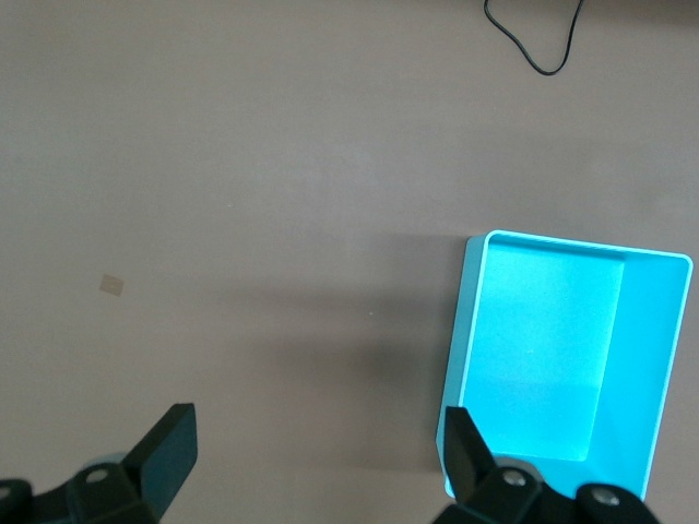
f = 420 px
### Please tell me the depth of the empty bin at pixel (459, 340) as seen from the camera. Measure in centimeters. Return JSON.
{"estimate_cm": 53.5}

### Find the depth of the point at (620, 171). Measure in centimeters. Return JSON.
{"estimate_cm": 56.5}

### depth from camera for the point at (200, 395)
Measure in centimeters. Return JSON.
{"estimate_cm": 58.3}

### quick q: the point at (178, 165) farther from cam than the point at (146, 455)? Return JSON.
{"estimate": true}

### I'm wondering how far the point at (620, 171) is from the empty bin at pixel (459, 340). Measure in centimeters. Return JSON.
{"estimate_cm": 31.8}

